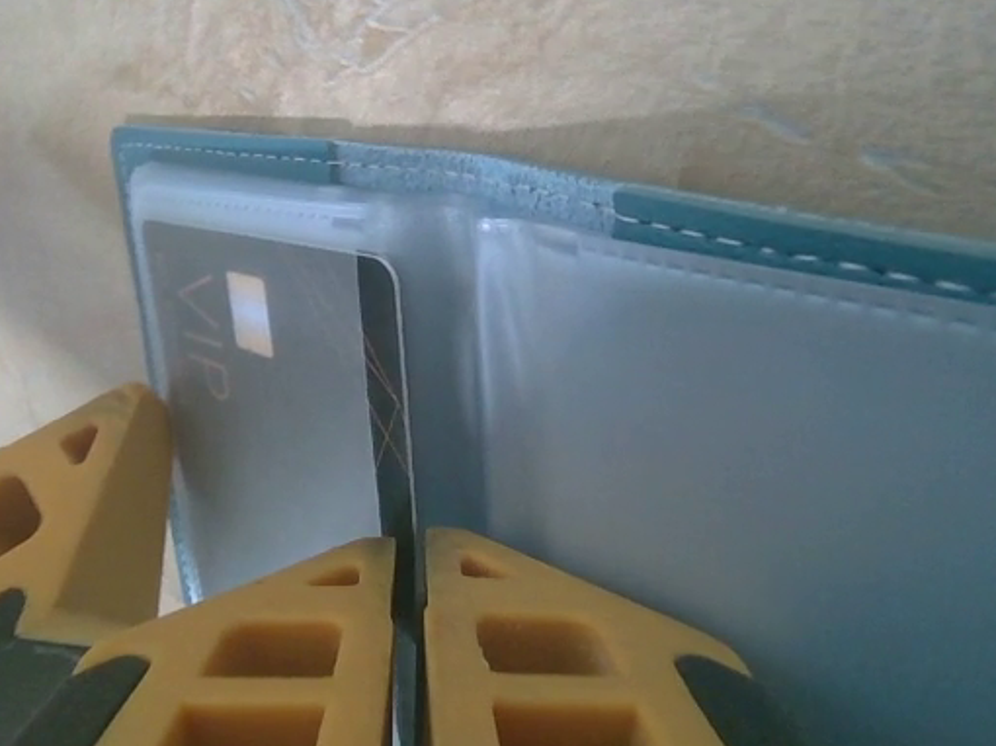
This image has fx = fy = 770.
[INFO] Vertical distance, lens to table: 6.9 centimetres
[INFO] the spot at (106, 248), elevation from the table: 0.0 centimetres
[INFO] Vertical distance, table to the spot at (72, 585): 4.0 centimetres
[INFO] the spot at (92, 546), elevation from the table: 3.5 centimetres
